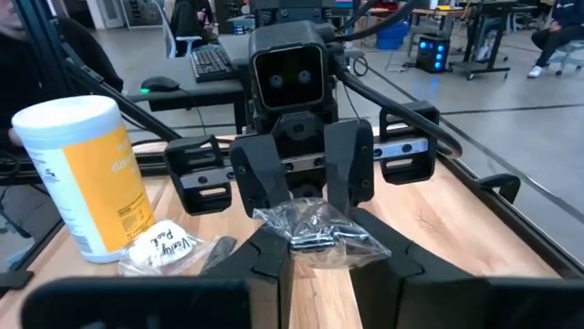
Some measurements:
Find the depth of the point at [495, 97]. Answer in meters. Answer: About 3.57 m.
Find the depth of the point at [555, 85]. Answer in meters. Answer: About 3.84 m.
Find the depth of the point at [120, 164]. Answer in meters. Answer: About 0.39 m.
